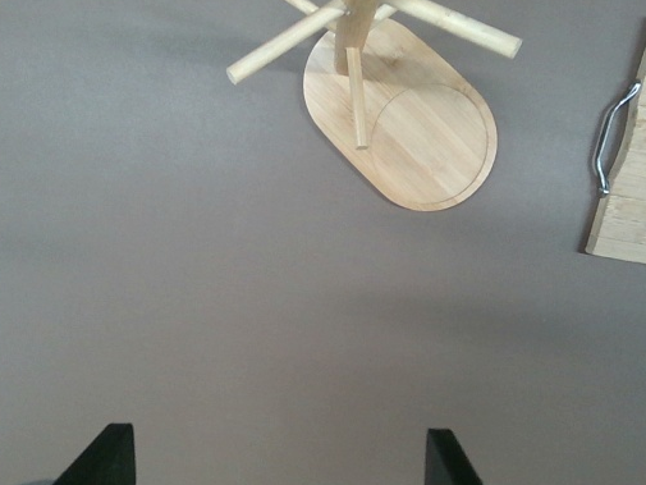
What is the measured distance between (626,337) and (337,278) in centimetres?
33.7

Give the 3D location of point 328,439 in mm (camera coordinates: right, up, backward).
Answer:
(6, -238, -587)

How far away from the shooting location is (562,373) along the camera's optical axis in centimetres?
57.1

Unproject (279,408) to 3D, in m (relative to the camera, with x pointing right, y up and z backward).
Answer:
(-0.052, -0.198, -0.581)

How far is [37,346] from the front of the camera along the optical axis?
0.570 m

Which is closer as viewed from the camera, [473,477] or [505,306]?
[473,477]

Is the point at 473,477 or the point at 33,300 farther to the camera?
the point at 33,300

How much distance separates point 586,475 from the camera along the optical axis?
0.592 m

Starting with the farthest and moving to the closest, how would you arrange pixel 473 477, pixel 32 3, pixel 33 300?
1. pixel 33 300
2. pixel 32 3
3. pixel 473 477

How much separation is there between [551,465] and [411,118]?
44.5 centimetres

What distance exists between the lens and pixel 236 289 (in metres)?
0.558

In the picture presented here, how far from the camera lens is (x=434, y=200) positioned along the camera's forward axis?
0.532 meters

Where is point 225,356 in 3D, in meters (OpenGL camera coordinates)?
(-0.114, -0.133, -0.571)

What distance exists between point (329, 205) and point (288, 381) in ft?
0.695

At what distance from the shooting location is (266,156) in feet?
1.753

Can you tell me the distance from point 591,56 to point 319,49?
277mm

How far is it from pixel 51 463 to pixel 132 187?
365 millimetres

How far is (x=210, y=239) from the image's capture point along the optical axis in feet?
1.800

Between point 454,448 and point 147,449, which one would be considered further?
point 147,449

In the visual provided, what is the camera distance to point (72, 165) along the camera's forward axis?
0.536m

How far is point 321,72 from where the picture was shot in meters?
0.514

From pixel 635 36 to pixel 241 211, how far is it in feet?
1.445

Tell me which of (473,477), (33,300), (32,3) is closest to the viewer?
(473,477)
